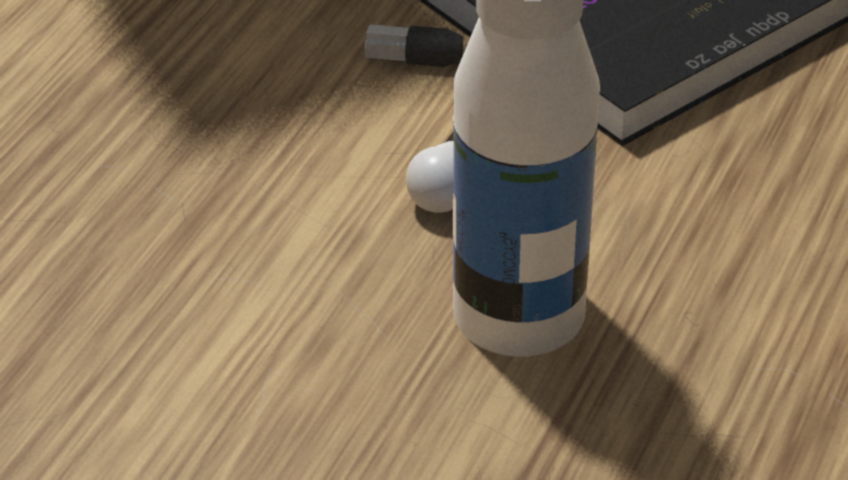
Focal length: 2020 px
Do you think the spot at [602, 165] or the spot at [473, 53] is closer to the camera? the spot at [473, 53]
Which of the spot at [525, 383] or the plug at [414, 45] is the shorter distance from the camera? the spot at [525, 383]
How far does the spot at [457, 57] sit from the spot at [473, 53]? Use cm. approximately 17 cm
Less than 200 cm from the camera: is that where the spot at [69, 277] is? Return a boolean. true
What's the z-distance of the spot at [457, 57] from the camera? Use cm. approximately 74 cm
